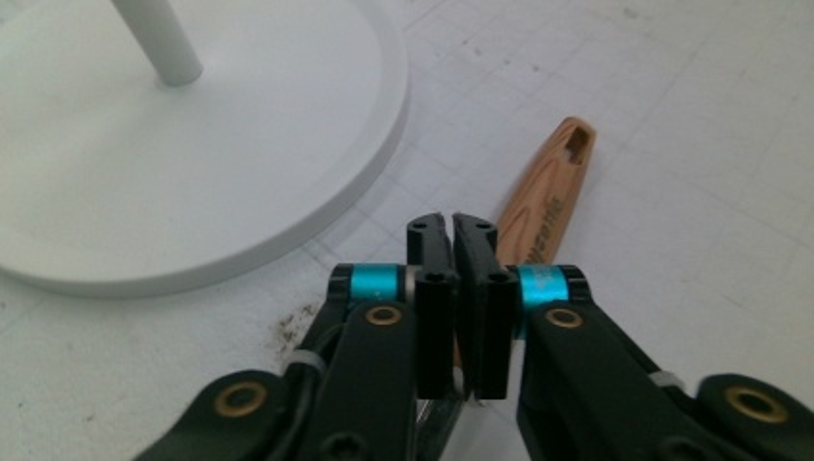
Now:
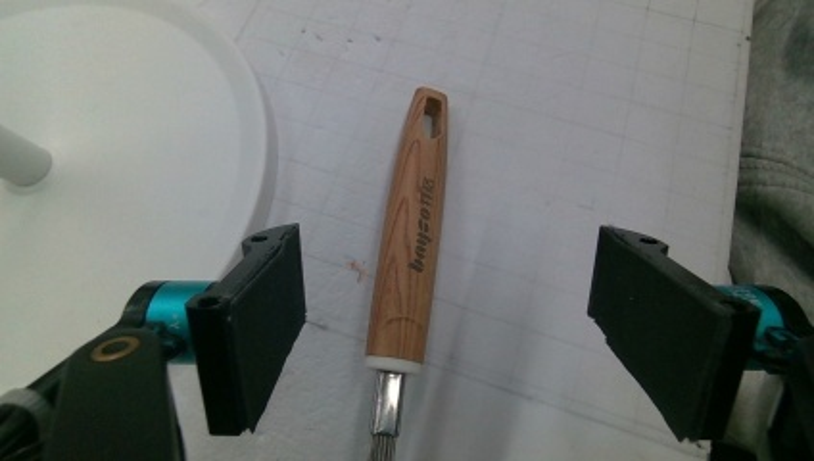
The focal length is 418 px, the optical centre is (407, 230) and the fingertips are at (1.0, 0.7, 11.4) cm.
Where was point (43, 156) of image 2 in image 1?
[196, 64]
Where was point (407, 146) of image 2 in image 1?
[543, 162]
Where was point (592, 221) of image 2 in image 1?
[738, 320]
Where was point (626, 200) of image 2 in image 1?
[791, 312]
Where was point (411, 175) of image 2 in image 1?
[541, 189]
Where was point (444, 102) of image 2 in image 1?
[592, 138]
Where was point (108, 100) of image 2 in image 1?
[271, 42]
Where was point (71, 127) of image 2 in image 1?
[231, 53]
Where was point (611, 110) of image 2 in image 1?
[787, 209]
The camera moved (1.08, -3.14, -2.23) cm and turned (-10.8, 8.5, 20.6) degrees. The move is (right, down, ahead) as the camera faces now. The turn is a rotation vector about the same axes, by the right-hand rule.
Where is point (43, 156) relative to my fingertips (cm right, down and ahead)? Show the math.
In image 1: (196, 64)
Lens distortion: small
Without the rotation = (196, 64) rotated by (10.8, -8.5, -20.6) degrees = (17, 60)
Disparity in y = 60 - 156 = -96 px
Pixels from centre = 60 - 230 = -170 px
Depth = (focal length * move down - pixels from centre * move ahead) / disparity = (418 * (-3.14) - (-170) * (-2.23)) / (-96) = (-1312.52 - 379.1) / (-96) = -1691.62 / (-96) = 17.6 cm
Right of the camera ≈ -15.5 cm
Down from the camera ≈ -3.2 cm
From the fingertips = (right, down, depth) - fingertips = (-15.5, -3.2, 17.6) - (1.0, 0.7, 11.4) = (-16.5, -3.9, 6.2) cm
Between the fingers? no
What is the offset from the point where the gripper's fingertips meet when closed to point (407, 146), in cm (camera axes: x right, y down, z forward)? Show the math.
In image 1: (543, 162)
Lens distortion: small
Without the rotation = (543, 162) rotated by (10.8, -8.5, -20.6) degrees = (437, 48)
Disparity in y = 48 - 146 = -98 px
Pixels from centre = 48 - 230 = -182 px
Depth = (focal length * move down - pixels from centre * move ahead) / disparity = (418 * (-3.14) - (-182) * (-2.23)) / (-98) = (-1312.52 - 405.86) / (-98) = -1718.38 / (-98) = 17.5 cm
Right of the camera = (x - centre x) * depth / focal length = (407 - 407) * 17.5 / 418 = 0.0 cm
Down from the camera = (y - centre y) * depth / focal length = (146 - 230) * 17.5 / 418 = -3.5 cm
From the fingertips = (right, down, depth) - fingertips = (0.0, -3.5, 17.5) - (1.0, 0.7, 11.4) = (-1.0, -4.2, 6.1) cm
Between the fingers? no
